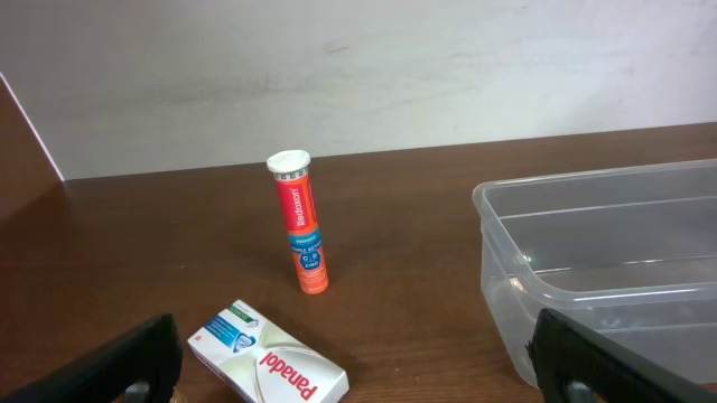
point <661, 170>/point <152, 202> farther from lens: point <152, 202>
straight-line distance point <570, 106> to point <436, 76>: 9 in
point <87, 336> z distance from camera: 13 in
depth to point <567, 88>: 22 in
